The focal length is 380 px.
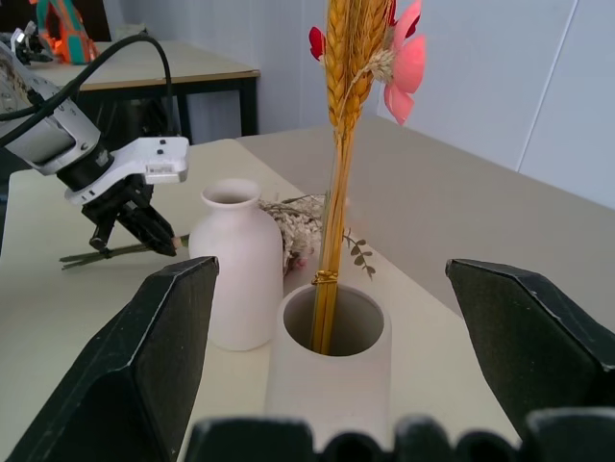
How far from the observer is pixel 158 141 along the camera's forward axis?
0.363 metres

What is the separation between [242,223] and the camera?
0.935ft

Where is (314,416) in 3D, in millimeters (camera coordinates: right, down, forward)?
(6, 92, 186)

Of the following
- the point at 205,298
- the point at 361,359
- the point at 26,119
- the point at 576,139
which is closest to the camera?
the point at 205,298

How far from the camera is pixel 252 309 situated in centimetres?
31.0

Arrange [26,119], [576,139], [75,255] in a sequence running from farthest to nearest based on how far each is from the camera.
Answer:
1. [576,139]
2. [75,255]
3. [26,119]

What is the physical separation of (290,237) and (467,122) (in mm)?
507

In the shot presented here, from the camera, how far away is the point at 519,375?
0.244 ft

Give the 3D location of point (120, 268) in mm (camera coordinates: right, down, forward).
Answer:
(-205, 42, 426)

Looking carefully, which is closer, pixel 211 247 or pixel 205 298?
pixel 205 298

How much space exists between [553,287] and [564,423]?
0.101ft

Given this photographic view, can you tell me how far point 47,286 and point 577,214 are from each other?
738mm

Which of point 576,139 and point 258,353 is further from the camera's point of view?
point 576,139

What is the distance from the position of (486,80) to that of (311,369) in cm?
67.8

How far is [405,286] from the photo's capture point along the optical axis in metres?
0.420

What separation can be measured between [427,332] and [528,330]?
31.1 centimetres

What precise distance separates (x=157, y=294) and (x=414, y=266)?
41.5cm

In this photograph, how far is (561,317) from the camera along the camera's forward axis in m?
0.065

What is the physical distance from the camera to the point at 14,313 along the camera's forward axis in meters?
0.364

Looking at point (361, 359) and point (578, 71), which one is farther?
point (578, 71)

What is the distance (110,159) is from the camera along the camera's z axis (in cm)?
34.4

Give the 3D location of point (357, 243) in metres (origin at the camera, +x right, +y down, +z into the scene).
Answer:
(0.071, 0.017, 0.486)

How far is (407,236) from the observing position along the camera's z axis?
0.507m
